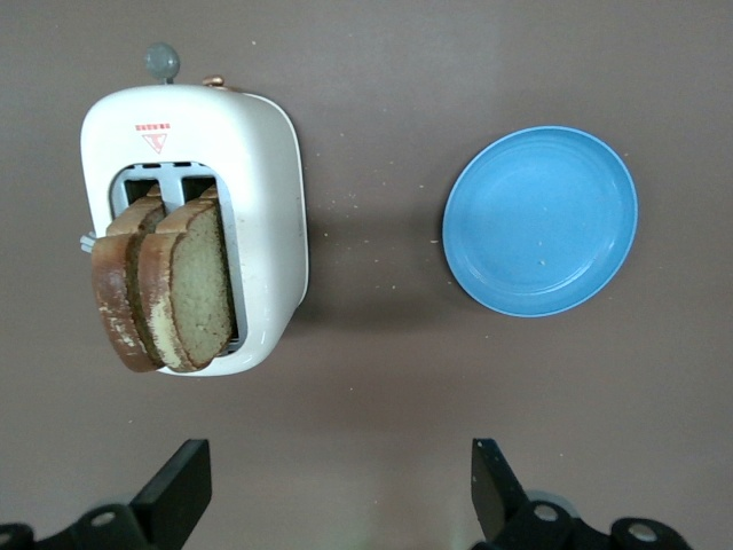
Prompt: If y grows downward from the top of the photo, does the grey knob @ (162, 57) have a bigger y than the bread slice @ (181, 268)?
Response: no

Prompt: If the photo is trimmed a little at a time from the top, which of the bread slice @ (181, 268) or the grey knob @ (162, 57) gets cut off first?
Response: the grey knob

